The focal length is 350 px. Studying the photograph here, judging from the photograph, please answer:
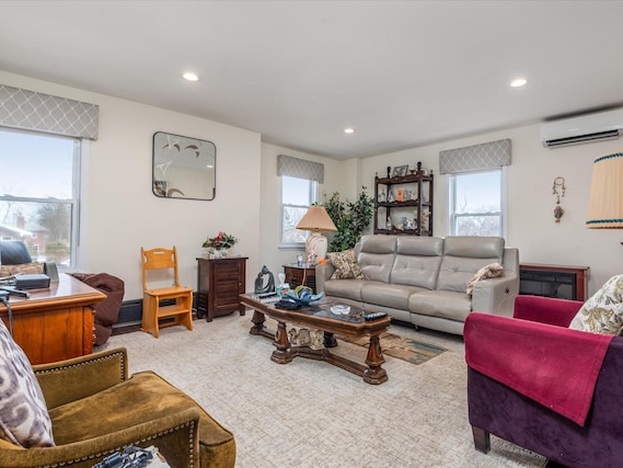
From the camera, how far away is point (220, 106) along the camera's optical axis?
3978mm

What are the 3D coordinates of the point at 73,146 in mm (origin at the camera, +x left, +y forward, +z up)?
(2446, 3636, 903)

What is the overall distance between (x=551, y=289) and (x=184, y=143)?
4.62m

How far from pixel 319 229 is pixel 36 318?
3518 mm

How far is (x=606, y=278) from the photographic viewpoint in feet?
12.7

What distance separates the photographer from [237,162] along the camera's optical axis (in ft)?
15.6

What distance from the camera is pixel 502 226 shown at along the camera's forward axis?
4708mm

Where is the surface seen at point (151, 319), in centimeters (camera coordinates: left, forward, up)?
(163, 358, -87)

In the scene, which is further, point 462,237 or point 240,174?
point 240,174

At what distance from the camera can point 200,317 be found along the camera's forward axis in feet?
13.9

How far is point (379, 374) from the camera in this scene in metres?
2.39

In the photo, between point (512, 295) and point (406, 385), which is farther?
point (512, 295)

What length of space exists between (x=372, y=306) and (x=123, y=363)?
2896 millimetres

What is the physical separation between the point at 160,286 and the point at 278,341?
201 cm

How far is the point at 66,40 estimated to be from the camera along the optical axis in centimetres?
263

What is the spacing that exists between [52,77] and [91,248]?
1.65 m

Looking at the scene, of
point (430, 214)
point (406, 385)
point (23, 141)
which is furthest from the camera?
point (430, 214)

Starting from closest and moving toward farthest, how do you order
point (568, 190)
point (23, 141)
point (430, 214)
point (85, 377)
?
point (85, 377) < point (23, 141) < point (568, 190) < point (430, 214)

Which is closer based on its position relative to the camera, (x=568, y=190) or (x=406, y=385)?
(x=406, y=385)

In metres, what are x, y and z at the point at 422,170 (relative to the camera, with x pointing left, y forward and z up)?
(-1.71, 5.34, 0.98)

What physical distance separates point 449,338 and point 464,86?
245cm

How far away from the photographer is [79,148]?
3647 millimetres

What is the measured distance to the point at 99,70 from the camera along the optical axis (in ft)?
10.2
